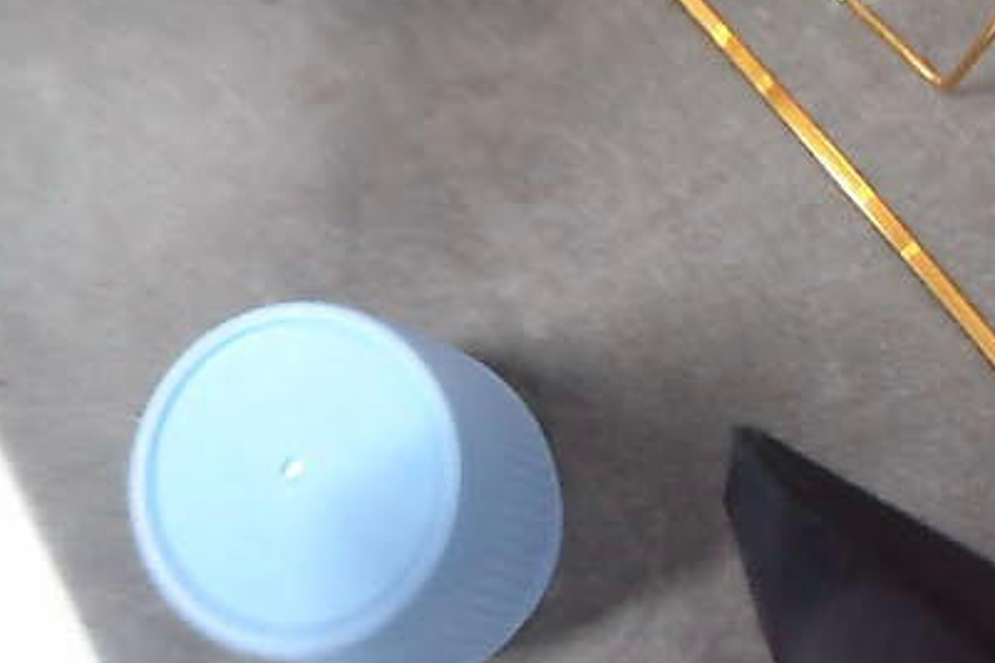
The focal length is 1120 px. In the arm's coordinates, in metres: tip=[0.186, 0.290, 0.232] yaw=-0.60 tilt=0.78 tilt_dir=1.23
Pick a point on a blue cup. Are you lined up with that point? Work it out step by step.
Blue cup: pixel (351, 495)
Spot straight below the gripper: (440, 525)
Gap right in the picture ≈ -0.014 m
Gap up in the picture ≈ 0.005 m
Picture right, in the arm's axes = (cos(yaw), sin(yaw)) = (cos(-0.60), sin(-0.60)) = (0.825, -0.565)
Picture up, in the arm's axes = (-sin(yaw), cos(yaw)) = (0.565, 0.825)
Move = gap right × picture right + gap up × picture up = -0.014 × (0.825, -0.565) + 0.005 × (0.565, 0.825) = (-0.009, 0.012) m
Goal = tip + move = (0.186, 0.290) + (-0.009, 0.012) = (0.177, 0.302) m
Length of the move = √((-0.009)² + 0.012²) = 0.015 m
Lined up (within 0.02 m)? 0.015 < 0.02, so yes
